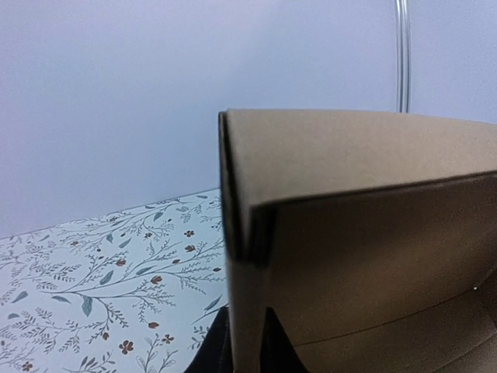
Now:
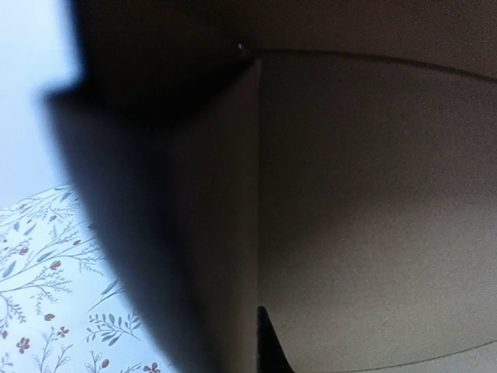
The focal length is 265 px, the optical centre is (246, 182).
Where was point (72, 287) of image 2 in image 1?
[175, 301]
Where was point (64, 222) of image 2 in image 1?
[161, 241]
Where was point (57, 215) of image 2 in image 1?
[152, 233]
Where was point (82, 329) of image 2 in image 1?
[187, 338]
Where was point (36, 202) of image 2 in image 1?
[128, 217]
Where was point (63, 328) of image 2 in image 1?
[168, 335]
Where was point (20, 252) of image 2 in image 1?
[117, 263]
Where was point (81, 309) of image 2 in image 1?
[185, 321]
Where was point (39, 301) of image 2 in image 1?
[141, 310]
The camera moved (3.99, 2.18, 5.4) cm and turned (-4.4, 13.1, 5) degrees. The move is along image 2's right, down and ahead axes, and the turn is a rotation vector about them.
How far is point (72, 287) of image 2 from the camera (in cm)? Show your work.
In image 1: (175, 301)
Lens distortion: too large to triangulate
Estimated depth ≈ 21.0 cm
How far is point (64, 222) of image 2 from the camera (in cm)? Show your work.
In image 1: (161, 241)
Lens distortion: too large to triangulate
Estimated depth ≈ 30.7 cm
